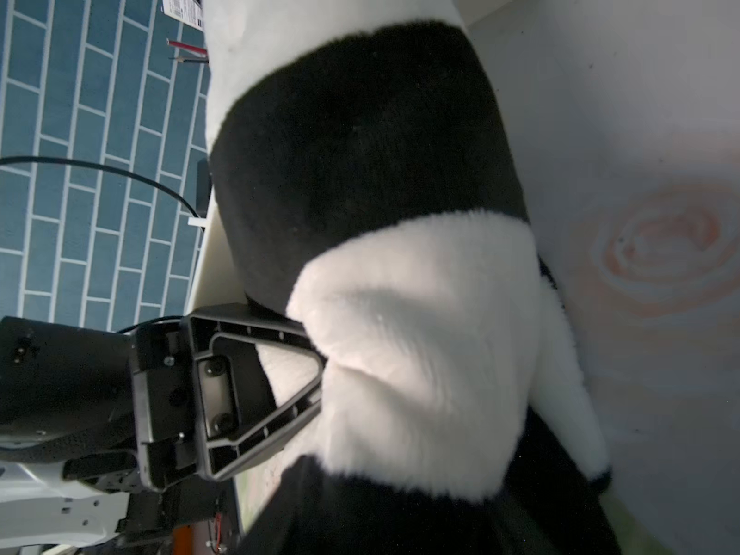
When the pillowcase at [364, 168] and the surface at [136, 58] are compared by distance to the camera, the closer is the pillowcase at [364, 168].
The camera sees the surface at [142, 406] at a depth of 11.8 centimetres.
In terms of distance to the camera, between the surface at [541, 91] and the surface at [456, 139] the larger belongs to the surface at [541, 91].
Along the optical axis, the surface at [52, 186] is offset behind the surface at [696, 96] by 49.4 centimetres.
